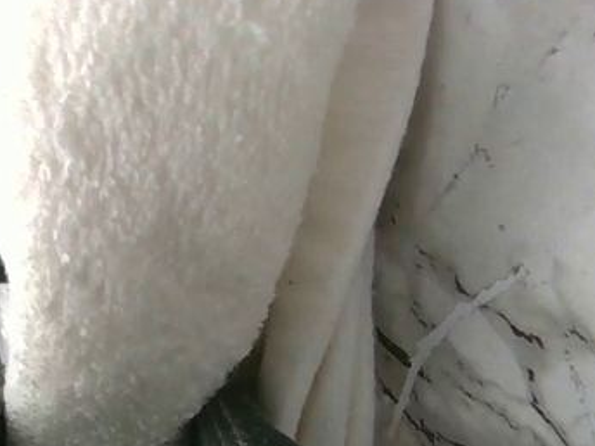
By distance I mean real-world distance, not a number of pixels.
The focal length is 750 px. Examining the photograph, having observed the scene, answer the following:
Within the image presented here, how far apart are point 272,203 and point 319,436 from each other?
4.9 centimetres

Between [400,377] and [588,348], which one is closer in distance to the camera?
[588,348]

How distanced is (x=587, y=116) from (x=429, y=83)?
27 mm

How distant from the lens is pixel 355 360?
0.440 ft

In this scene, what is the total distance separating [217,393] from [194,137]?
44 millimetres

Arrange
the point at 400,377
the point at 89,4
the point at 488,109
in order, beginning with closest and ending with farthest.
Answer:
the point at 89,4 → the point at 488,109 → the point at 400,377

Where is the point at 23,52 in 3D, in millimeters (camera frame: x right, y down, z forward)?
(-34, -21, 90)

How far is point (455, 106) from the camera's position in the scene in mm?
118

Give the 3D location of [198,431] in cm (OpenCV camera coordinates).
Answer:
(-1.6, 3.3, 11.8)

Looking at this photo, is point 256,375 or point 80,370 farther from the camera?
point 256,375

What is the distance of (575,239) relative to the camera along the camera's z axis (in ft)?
0.340

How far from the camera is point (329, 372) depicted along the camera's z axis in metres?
0.132

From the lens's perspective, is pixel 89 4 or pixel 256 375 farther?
pixel 256 375

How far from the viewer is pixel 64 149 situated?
93mm

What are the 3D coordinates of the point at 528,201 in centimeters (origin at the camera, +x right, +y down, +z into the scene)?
(3.0, -0.3, 10.9)

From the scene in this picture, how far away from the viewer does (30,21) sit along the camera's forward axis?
0.292 feet

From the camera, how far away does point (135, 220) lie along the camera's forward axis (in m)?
0.098

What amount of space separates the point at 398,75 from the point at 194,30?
4.0cm

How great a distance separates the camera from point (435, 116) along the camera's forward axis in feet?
0.397

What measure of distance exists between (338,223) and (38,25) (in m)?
0.056

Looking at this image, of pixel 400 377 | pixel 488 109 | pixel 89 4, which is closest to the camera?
pixel 89 4

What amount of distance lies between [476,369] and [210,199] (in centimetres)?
4.9

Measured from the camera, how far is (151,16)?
0.090 metres
